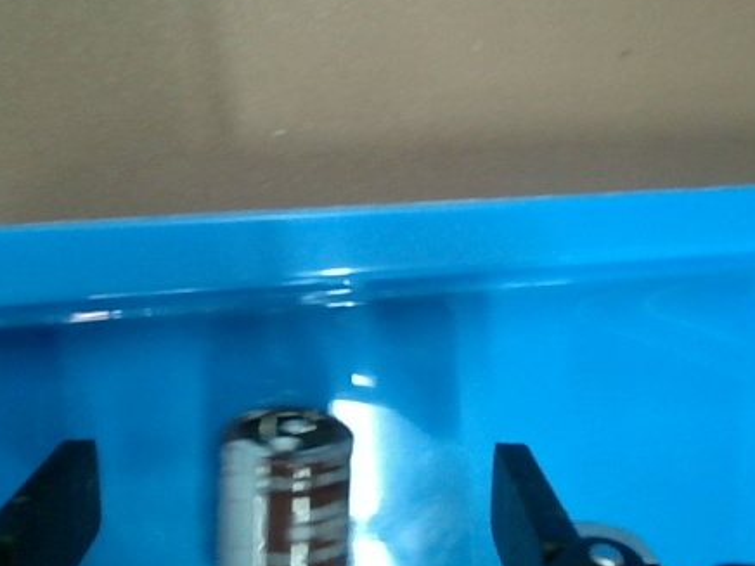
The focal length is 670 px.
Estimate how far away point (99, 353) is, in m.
0.150
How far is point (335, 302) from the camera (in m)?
0.159
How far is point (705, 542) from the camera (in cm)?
18.4
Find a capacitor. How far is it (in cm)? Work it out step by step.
Pixel: (286, 456)
Edge pixels: (219, 521), (347, 526)
Span in pixels = √((347 − 219)² + (526 − 521)²) = 128 px
True span ≈ 2.6 cm
Depth = focal length × true span ÷ span in pixels = 670 × 2.6 ÷ 128 = 13.6 cm
